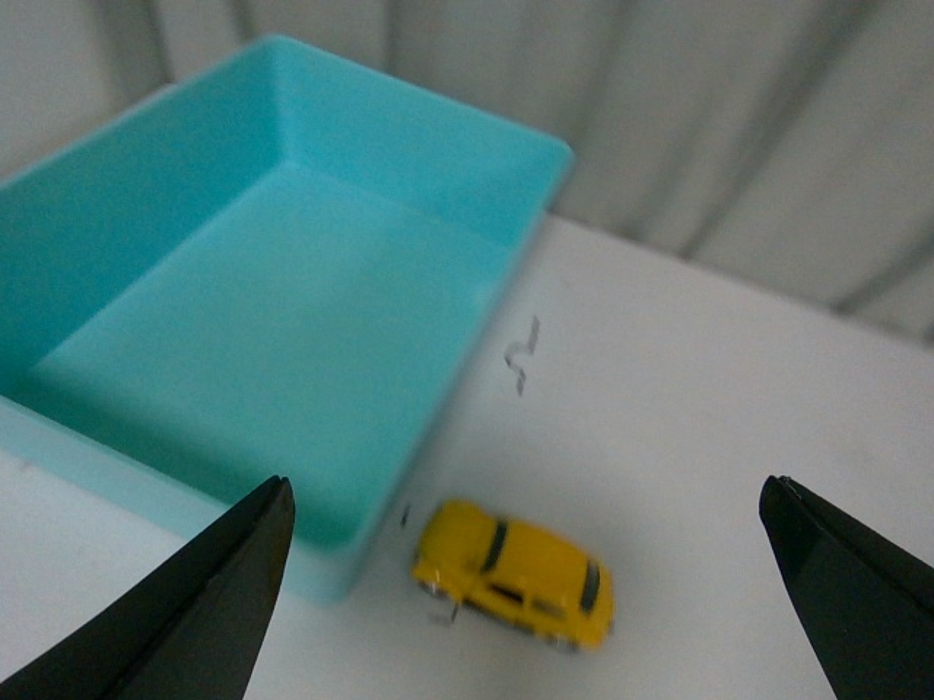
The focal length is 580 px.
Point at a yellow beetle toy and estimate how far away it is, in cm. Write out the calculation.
Location: (512, 576)
Edges: (421, 537), (615, 610)
Size in the image = √((615 - 421)² + (610 - 537)²) = 207 px
Real size ≈ 10.2 cm
Distance from the camera = focal length × real size / size in the image = 580 × 10.2 / 207 = 28.6 cm
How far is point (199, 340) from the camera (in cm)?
38.6
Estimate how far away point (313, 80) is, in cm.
42.5
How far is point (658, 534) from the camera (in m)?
0.354
